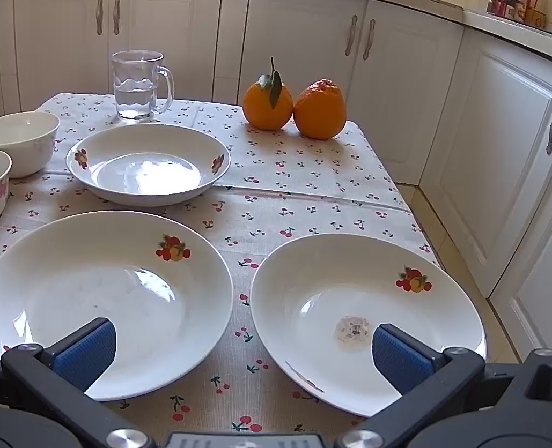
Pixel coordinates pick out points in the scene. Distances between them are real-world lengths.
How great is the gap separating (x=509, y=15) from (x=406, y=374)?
1760mm

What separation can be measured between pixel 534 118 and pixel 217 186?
2.934 feet

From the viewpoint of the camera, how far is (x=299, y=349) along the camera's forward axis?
10.81 inches

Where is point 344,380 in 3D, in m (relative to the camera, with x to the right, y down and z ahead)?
(0.049, 0.107, 0.259)

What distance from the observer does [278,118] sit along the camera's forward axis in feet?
1.940

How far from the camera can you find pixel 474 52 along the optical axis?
115.4 centimetres

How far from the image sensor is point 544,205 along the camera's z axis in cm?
84.4

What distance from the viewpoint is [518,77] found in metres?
0.929

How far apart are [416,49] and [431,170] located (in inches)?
18.79

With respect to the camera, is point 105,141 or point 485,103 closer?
point 105,141

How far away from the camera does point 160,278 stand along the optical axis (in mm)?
306

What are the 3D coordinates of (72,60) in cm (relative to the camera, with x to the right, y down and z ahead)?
(-70.5, -58.5, 119.1)

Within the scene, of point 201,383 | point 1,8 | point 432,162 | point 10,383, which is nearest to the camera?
point 10,383

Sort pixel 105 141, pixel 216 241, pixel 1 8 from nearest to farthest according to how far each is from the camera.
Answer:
1. pixel 216 241
2. pixel 105 141
3. pixel 1 8

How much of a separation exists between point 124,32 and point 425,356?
137.3cm

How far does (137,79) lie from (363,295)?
0.442m

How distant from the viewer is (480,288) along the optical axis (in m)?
1.091

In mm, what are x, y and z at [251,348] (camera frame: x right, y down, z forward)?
(-17, 88, 273)

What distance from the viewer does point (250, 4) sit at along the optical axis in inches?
45.22

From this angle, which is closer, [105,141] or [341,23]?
[105,141]

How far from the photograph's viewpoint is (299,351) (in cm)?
27.3

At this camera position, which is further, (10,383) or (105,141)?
(105,141)

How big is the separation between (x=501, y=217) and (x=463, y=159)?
0.973ft
